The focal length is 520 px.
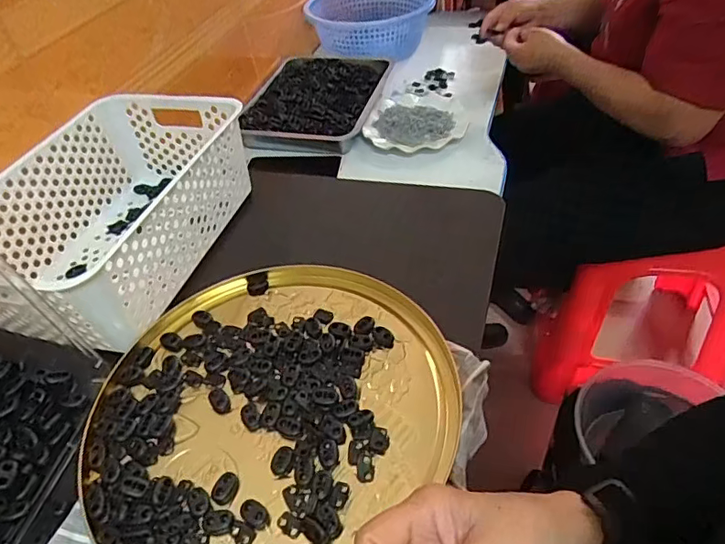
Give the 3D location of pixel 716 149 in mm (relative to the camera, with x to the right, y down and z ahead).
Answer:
(492, -170, 719)

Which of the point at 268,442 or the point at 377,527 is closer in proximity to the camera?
the point at 377,527

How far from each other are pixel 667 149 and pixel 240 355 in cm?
67.6

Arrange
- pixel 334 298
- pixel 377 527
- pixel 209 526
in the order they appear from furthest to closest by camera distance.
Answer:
pixel 334 298
pixel 209 526
pixel 377 527

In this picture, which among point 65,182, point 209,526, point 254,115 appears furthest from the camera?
point 254,115

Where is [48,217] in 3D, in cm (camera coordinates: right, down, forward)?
(-35.8, -6.2, 58.8)

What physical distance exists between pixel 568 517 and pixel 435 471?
0.356 ft

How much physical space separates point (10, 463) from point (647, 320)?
57.90 inches

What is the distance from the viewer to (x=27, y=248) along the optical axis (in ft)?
1.853

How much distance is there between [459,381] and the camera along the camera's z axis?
1.392 feet

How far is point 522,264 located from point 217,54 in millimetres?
697

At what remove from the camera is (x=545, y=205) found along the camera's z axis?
0.848 metres

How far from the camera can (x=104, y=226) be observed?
64.2cm

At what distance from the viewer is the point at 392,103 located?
959mm

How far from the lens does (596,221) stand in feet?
2.808

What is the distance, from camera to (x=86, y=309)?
0.435 m

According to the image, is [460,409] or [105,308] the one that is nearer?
[460,409]

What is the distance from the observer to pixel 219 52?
0.989 m

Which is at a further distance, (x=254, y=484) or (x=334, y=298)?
(x=334, y=298)

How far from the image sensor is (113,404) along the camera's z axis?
1.445ft

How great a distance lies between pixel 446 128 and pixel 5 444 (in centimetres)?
75.0

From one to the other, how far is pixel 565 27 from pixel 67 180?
0.944m

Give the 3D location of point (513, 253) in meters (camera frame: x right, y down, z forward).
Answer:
(0.262, -0.033, 0.899)
